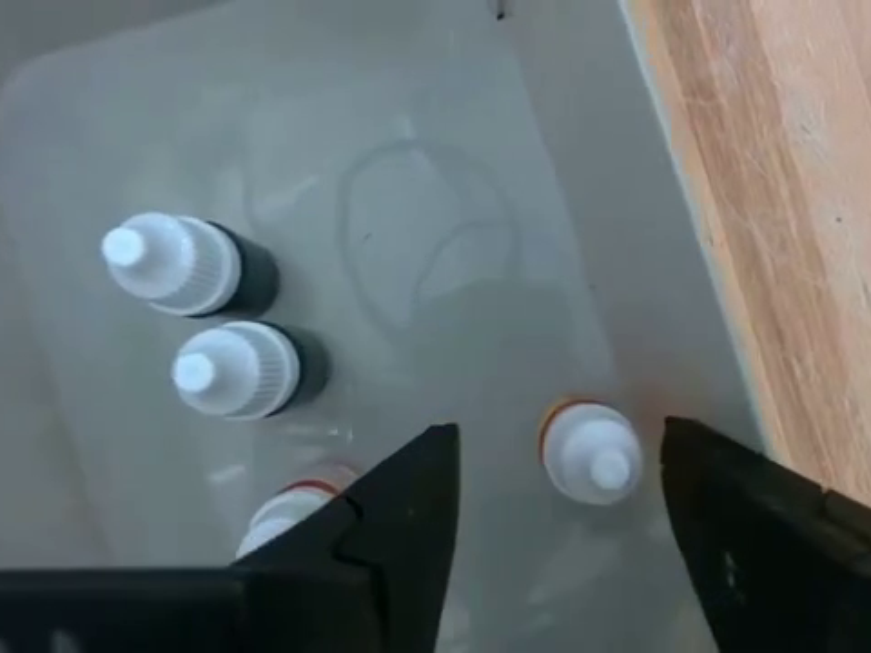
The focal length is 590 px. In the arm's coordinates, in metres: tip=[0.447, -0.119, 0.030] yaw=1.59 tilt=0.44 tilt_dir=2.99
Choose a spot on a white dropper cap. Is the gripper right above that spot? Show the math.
White dropper cap: at (167, 253)
Where the gripper would land: (556, 435)
Error right in the image ≈ -0.065 m
Error up in the image ≈ 0.031 m
Image right, in the arm's axes = (cos(yaw), sin(yaw)) = (cos(1.59), sin(1.59)) = (-0.019, 1.000)
Image up, in the arm's axes = (-sin(yaw), cos(yaw)) = (-1.000, -0.019)
Move = error right × image right + error up × image up = -0.065 × (-0.019, 1.000) + 0.031 × (-1.000, -0.019) = (-0.030, -0.066) m
Goal = tip + move = (0.447, -0.119) + (-0.030, -0.066) = (0.417, -0.185) m
Distance to move = √((-0.030)² + (-0.066)²) = 0.072 m
Lined up (within 0.02 m)? 0.072 ≥ 0.02, so no
